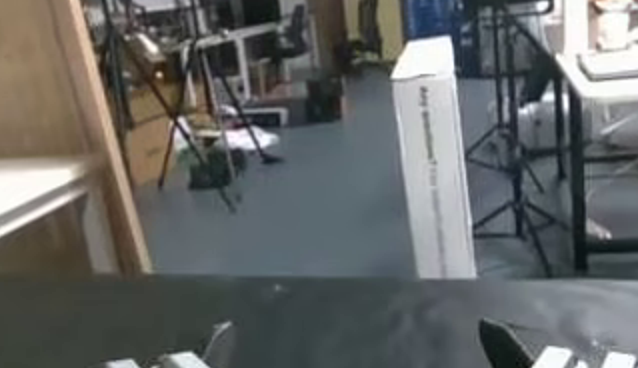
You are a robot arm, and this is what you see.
Along the viewing axis, the spot at pixel (159, 125) lies beyond the spot at pixel (233, 291) by 364 centimeters.
In terms of distance to the camera, between the spot at pixel (449, 103) and the spot at pixel (565, 169) the larger belongs to the spot at pixel (565, 169).
Measured from the camera, the spot at pixel (365, 93) is 619 centimeters away.
Along the camera's viewing axis, the spot at pixel (565, 257) is 231 centimeters out.
The depth of the spot at pixel (367, 269) is 256 centimeters.
distance from the spot at pixel (565, 169) to the spot at pixel (159, 125) is roughly 251 centimeters
